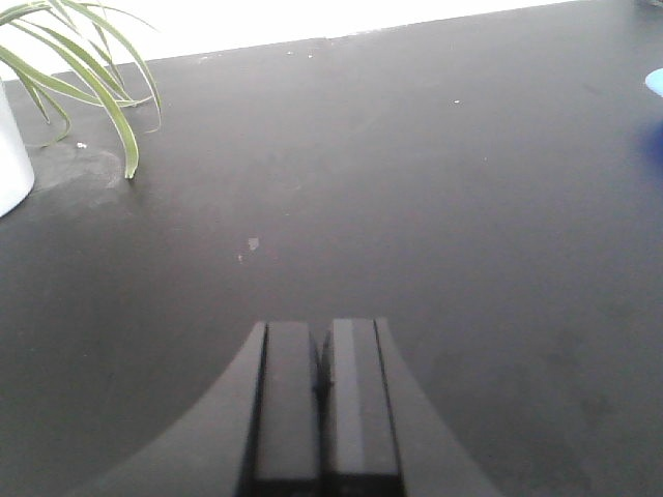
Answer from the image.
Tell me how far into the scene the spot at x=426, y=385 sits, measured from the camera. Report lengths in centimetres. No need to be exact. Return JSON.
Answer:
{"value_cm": 26}
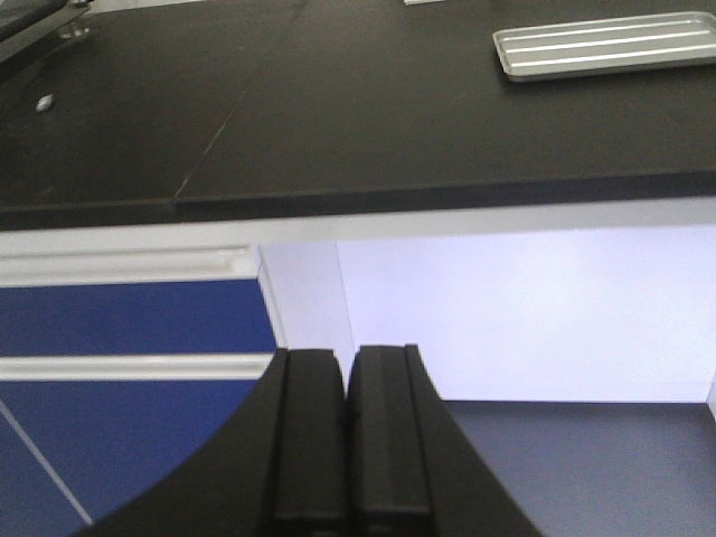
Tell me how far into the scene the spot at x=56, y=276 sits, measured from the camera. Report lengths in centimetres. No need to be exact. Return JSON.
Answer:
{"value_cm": 57}
